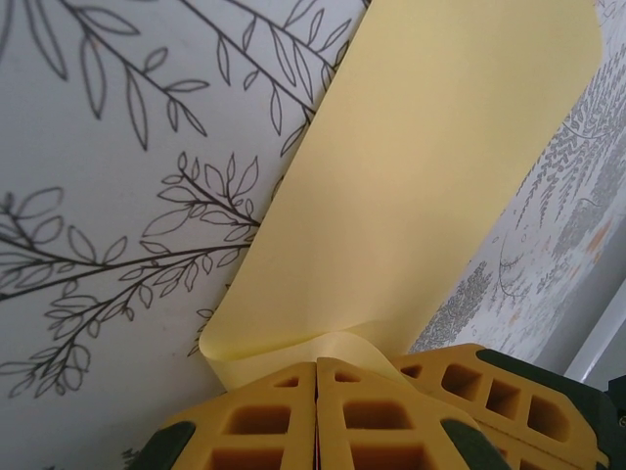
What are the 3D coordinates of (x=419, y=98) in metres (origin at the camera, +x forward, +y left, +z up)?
(0.080, -0.023, 0.029)

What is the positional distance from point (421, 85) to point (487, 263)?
11.8 cm

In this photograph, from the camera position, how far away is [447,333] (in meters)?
0.180

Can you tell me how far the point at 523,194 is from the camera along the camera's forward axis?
0.537 feet

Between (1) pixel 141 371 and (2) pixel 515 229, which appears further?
(2) pixel 515 229

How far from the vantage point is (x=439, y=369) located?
0.385ft

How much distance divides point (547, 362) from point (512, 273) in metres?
0.526

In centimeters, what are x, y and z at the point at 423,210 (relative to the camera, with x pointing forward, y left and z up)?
(10.3, -3.0, 0.7)

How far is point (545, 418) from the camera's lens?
0.110 meters

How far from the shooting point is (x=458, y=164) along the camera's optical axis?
104mm

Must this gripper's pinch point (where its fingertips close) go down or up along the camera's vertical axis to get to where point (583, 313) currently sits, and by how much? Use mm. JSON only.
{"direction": "down", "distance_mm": 88}

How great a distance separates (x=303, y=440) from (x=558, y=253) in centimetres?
29.5

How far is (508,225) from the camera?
0.168m

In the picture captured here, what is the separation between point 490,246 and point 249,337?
0.408 feet

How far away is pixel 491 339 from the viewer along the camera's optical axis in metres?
0.259

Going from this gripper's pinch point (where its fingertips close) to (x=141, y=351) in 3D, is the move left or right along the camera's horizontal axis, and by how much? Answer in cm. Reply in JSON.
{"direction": "left", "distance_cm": 2.9}

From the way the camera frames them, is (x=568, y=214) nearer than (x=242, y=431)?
No

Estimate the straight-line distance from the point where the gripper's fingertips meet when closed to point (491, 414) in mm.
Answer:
51

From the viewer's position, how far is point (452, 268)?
0.448ft

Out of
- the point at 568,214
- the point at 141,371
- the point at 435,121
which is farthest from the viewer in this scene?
the point at 568,214

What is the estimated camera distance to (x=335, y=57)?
0.062 m

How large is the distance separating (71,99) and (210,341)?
47mm

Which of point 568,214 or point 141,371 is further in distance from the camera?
point 568,214

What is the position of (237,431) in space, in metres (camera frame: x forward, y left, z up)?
(0.070, 0.013, -0.036)

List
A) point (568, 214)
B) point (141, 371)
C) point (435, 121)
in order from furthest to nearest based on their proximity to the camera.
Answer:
point (568, 214) → point (435, 121) → point (141, 371)

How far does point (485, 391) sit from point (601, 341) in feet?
2.163

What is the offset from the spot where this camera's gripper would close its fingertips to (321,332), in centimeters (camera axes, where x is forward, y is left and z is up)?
(0.4, -0.1, 1.0)
